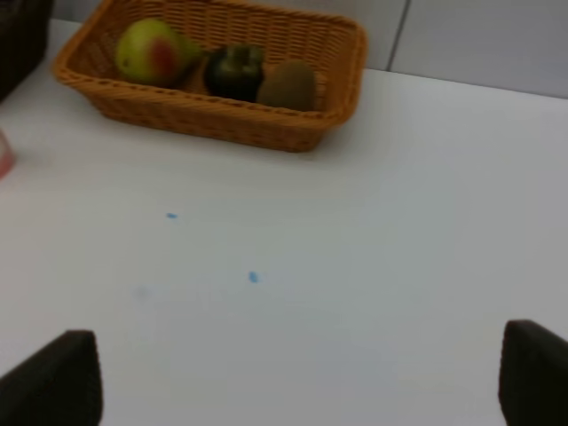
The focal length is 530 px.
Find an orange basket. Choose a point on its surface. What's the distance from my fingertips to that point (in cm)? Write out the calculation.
Where the fingertips would meet: pixel (303, 354), depth ≈ 12.0 cm
Orange basket: pixel (330, 42), depth ≈ 63.2 cm
Forward = object depth − fingertip depth = 63.2 − 12.0 = 51.2 cm
Right of the fingertips ≈ 5.1 cm
Down from the fingertips ≈ -23.7 cm
Straight-line distance = √(forward² + right² + down²) = √(51.2² + 5.1² + (-23.7)²) = 56.6 cm
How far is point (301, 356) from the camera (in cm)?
40.9
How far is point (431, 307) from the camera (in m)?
0.447
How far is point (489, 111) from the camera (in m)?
0.638
